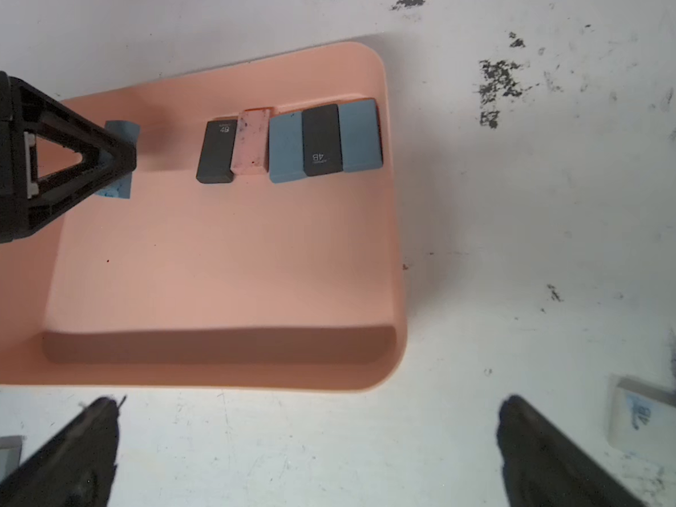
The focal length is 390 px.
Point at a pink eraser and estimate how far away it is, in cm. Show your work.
Pixel: (252, 132)
Edges: (248, 173), (253, 109)
Size in the image = √((253 − 248)² + (173 − 109)²) = 64 px
Actual size ≈ 4.6 cm
Depth = focal length × actual size / size in the image = 390 × 4.6 / 64 = 28.0 cm
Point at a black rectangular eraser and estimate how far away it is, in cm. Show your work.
Pixel: (320, 117)
Edges: (318, 106), (323, 174)
Size in the image = √((323 − 318)² + (174 − 106)²) = 68 px
Actual size ≈ 4.6 cm
Depth = focal length × actual size / size in the image = 390 × 4.6 / 68 = 26.4 cm
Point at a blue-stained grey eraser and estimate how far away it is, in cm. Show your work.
Pixel: (363, 155)
Edges: (357, 101), (363, 170)
Size in the image = √((363 − 357)² + (170 − 101)²) = 69 px
Actual size ≈ 4.6 cm
Depth = focal length × actual size / size in the image = 390 × 4.6 / 69 = 26.0 cm
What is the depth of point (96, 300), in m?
0.277
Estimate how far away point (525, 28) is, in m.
0.256
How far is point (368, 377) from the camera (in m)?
0.192
